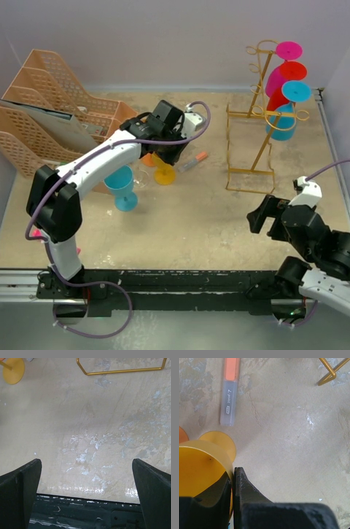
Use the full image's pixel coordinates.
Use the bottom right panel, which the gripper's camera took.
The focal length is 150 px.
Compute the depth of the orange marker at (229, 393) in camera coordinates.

243 mm

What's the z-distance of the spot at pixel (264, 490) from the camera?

302 mm

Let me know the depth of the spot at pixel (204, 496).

78 mm

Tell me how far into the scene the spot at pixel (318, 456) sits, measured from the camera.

303 mm

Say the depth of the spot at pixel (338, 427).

298 mm

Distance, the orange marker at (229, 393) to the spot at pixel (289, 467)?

173 mm

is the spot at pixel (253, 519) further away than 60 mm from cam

No

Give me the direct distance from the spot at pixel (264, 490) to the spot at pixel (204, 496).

235 mm

